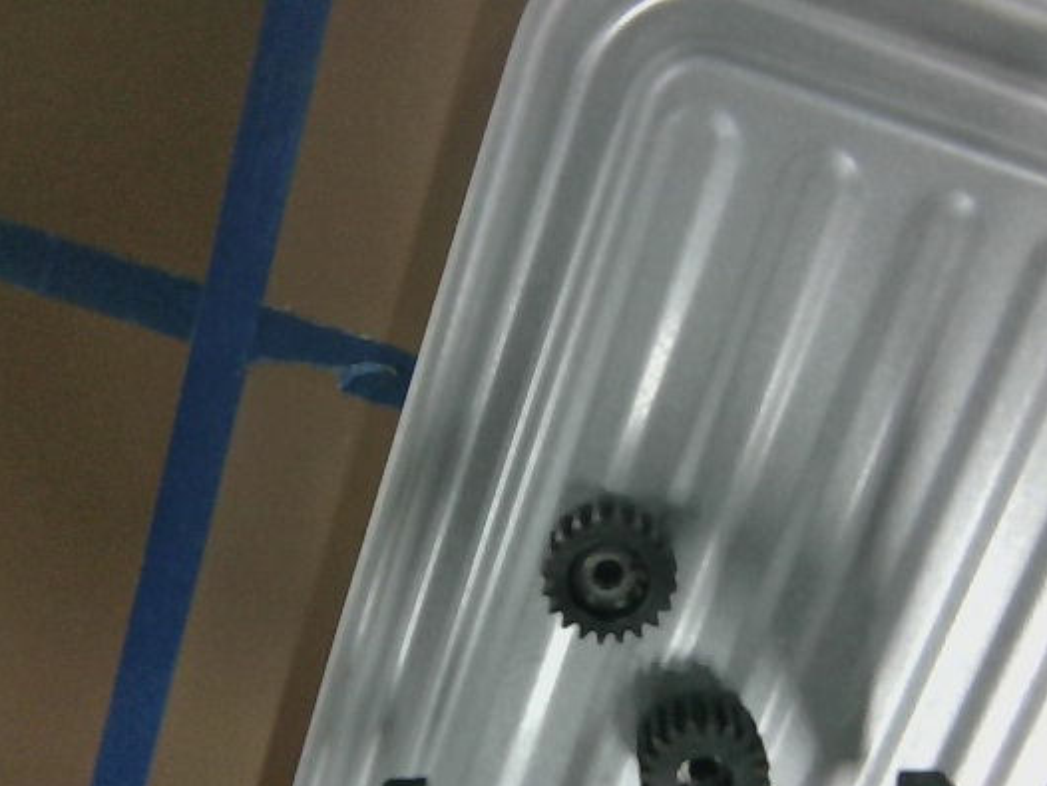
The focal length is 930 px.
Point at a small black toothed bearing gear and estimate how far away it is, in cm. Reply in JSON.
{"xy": [612, 564], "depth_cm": 14.2}
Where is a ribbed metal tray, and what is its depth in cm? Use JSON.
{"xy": [840, 281], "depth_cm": 14.2}
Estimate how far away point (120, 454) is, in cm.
15.3
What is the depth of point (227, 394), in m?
0.15
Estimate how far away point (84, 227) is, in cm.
14.7
